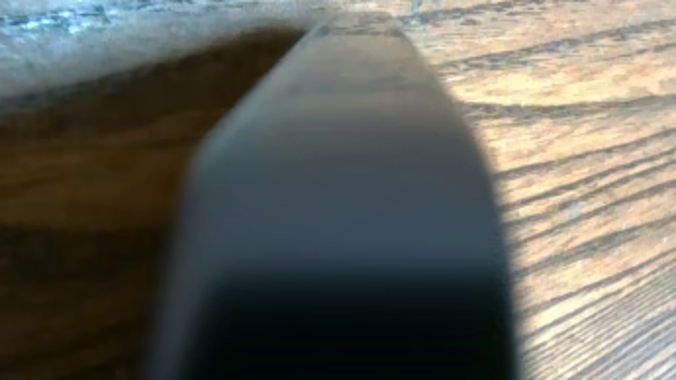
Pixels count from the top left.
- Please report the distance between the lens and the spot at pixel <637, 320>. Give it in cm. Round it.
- Approximately 16 cm
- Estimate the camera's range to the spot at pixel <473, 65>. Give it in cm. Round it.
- Approximately 10 cm
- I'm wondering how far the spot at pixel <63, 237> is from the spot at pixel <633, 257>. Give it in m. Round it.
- Approximately 0.13 m
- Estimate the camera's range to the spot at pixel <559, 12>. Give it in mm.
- Approximately 112 mm
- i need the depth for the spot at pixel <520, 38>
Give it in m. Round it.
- Approximately 0.11 m
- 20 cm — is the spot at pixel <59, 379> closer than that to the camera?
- Yes
